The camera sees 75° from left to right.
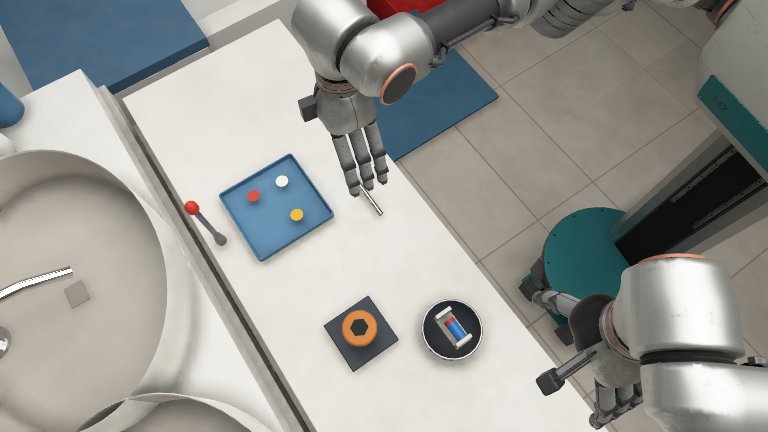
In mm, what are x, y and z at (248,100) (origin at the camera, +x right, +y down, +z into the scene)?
(-334, -285, 1245)

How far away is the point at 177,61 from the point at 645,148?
6.133 feet

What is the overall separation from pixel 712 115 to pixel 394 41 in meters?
0.737

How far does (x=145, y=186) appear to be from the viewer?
115.6 centimetres

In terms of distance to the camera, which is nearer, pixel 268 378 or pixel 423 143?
pixel 268 378

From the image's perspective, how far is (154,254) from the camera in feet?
3.536

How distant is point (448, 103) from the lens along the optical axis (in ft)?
7.344

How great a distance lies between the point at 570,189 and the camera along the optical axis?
208.7 centimetres

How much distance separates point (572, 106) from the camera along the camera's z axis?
88.43 inches

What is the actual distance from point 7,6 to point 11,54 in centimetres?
31.6

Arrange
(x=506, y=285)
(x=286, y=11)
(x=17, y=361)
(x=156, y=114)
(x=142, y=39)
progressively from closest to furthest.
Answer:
(x=17, y=361) → (x=156, y=114) → (x=142, y=39) → (x=286, y=11) → (x=506, y=285)

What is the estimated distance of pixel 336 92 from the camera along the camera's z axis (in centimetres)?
60.1

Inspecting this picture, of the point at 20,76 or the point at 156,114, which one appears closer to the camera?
the point at 156,114

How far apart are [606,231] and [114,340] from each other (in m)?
1.515

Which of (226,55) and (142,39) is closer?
(226,55)

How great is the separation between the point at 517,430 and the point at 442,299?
11.05 inches

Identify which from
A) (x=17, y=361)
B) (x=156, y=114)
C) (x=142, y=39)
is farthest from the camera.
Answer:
(x=142, y=39)

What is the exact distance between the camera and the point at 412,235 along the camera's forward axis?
1.099 metres

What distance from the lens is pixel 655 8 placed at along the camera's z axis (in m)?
2.461

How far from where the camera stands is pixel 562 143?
217.3cm

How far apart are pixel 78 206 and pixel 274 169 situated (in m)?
0.439

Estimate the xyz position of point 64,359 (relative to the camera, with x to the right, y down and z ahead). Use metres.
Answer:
(-0.630, 0.283, 0.995)

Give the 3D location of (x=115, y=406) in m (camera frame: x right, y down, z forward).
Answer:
(-0.456, 0.324, 0.857)
